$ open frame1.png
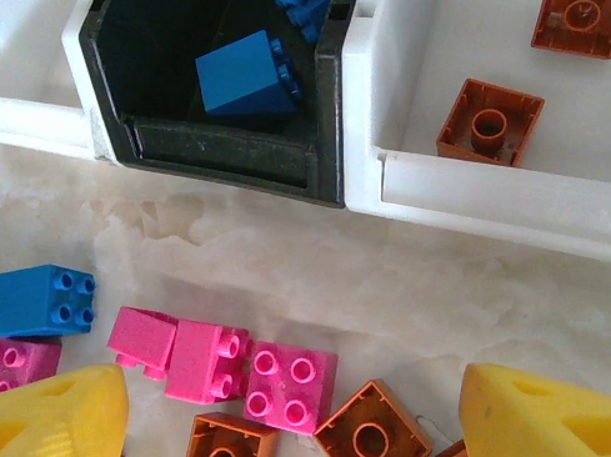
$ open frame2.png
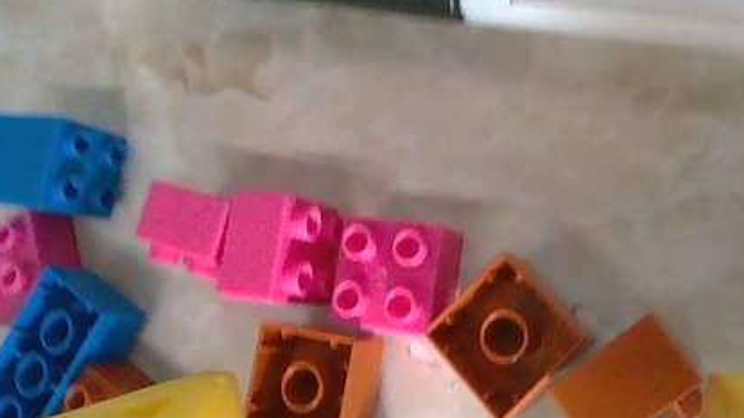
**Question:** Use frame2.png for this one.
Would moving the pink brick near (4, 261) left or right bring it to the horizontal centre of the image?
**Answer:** right

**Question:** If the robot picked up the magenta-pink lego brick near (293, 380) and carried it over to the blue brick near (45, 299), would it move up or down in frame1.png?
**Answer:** up

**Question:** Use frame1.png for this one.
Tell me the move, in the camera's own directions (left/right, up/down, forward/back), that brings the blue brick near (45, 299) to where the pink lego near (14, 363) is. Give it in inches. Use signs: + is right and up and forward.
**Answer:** (-0.7, -1.3, 0.2)

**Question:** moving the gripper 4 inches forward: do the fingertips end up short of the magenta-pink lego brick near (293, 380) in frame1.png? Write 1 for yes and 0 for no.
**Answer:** 0

